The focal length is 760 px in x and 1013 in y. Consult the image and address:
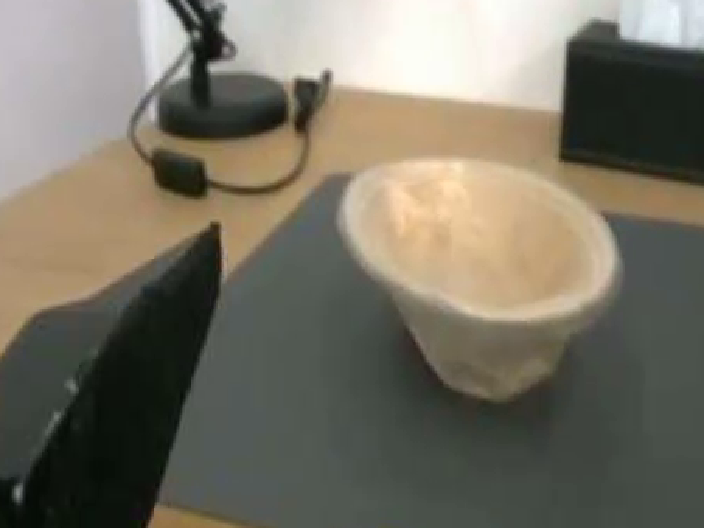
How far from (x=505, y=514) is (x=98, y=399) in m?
0.305

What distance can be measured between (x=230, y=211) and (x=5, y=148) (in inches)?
20.75

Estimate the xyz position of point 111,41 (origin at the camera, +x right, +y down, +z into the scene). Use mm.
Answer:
(-334, -237, 1124)

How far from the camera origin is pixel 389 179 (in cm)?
52.0

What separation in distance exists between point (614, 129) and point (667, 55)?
0.072m

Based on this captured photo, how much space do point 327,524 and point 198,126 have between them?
0.518 meters

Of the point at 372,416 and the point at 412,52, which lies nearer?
the point at 372,416

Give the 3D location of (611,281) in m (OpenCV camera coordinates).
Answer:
(0.137, 0.007, 0.383)

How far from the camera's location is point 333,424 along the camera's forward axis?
1.430ft

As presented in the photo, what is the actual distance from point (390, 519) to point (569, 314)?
4.60 inches

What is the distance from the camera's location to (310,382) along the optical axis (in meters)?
0.466

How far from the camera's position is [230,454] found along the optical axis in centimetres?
41.8

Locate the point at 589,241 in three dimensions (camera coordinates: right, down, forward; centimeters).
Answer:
(14.1, -1.0, 43.0)

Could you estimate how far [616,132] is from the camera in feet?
2.365

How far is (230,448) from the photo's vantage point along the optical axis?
0.423m

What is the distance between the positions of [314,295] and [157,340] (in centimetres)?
43.8

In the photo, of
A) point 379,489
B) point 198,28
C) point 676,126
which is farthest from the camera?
point 198,28

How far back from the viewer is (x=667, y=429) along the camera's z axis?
41.0cm

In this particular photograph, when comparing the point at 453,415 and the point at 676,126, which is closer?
the point at 453,415

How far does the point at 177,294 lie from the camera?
11.9 cm

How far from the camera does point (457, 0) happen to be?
36.27 inches

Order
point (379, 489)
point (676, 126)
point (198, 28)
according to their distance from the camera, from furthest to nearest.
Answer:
point (198, 28) > point (676, 126) > point (379, 489)

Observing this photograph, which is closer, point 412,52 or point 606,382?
point 606,382
